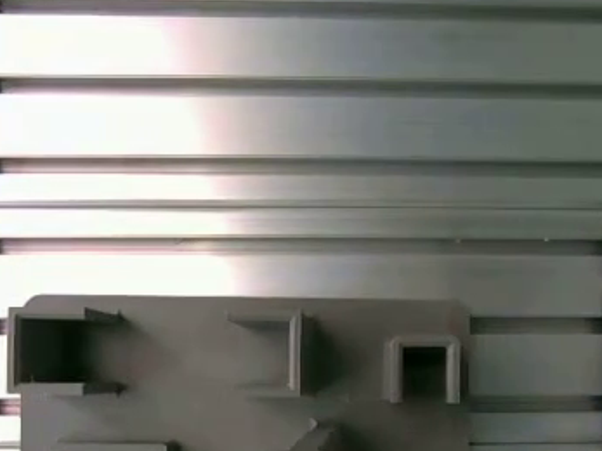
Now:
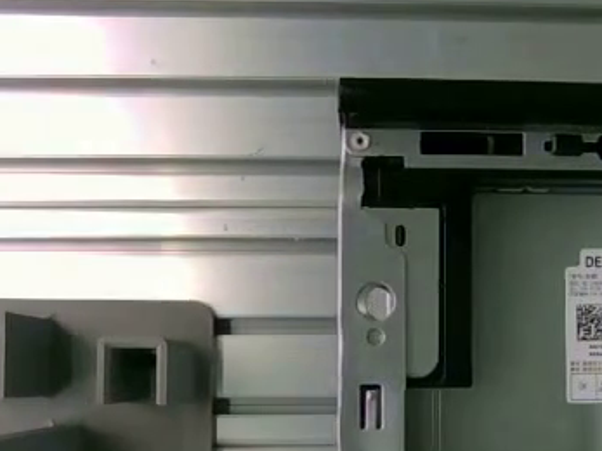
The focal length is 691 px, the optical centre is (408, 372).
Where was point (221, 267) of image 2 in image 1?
[468, 268]
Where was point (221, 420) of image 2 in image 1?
[473, 418]
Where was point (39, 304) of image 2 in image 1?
[298, 303]
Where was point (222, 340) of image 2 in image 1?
[475, 339]
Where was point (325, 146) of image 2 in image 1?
[576, 148]
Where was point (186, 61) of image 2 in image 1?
[440, 64]
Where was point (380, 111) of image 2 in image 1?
out of view
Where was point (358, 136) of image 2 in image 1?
out of view
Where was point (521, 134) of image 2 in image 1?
out of view
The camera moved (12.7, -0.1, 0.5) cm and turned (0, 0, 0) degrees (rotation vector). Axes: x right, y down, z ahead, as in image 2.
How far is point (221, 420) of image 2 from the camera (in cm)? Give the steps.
Same point in image 1: (473, 418)
Lens distortion: small
With the camera's turn undone = (473, 418) rotated by (0, 0, 0) degrees = (473, 418)
Shift in x = 473 - 221 = 252 px
Pixels from centre = 473 - 408 = 65 px
Depth = (focal length × move right - pixels from centre × move ahead) / shift = (691 × 12.7 - 65 × 0.5) / 252 = (8775.7 - 32.5) / 252 = 8743.2 / 252 = 34.7 cm
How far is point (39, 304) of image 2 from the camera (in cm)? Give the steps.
Same point in image 1: (298, 303)
Lens distortion: small
With the camera's turn undone = (298, 303) rotated by (0, 0, 0) degrees = (298, 303)
Shift in x = 298 - 39 = 259 px
Pixels from centre = 298 - 408 = -110 px
Depth = (focal length × move right - pixels from centre × move ahead) / shift = (691 × 12.7 - (-110) × 0.5) / 259 = (8775.7 - (-55)) / 259 = 8830.7 / 259 = 34.1 cm
